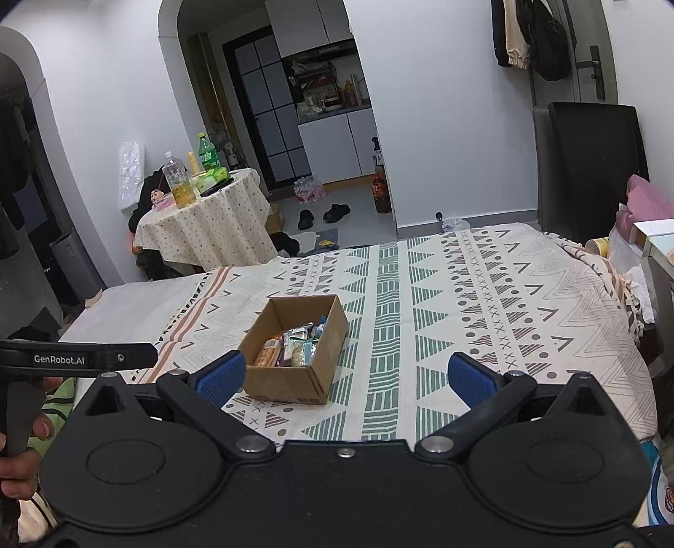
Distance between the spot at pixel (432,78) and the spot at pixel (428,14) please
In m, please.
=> 0.382 m
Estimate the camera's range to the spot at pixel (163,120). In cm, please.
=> 160.3 cm
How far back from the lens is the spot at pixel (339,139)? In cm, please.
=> 276.6 cm
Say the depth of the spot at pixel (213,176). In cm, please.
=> 114.2 cm
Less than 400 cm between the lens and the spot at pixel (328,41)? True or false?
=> true
